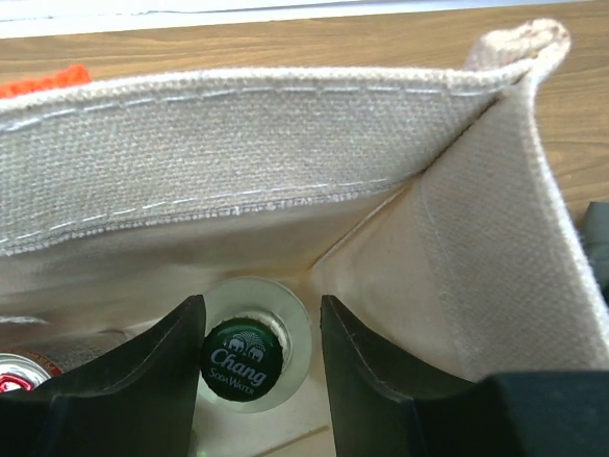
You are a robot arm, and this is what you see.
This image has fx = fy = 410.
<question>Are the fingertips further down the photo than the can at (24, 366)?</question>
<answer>No.</answer>
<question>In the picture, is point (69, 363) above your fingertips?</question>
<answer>No.</answer>
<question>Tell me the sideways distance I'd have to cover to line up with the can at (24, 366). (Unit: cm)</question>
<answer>That's 9.6 cm to the left.</answer>
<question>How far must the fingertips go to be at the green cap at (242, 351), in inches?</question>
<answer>The gap is 0.9 in.</answer>
